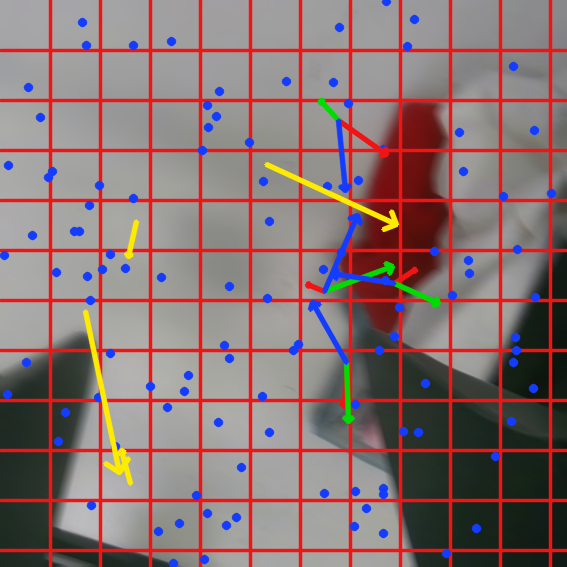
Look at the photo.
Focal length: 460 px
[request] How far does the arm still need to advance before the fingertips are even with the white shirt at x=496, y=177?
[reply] About 13.1 centimetres
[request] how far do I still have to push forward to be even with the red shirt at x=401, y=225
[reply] About 16.4 centimetres
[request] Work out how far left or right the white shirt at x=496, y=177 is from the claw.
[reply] 15.0 centimetres right
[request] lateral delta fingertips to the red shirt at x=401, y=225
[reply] 12.2 centimetres right
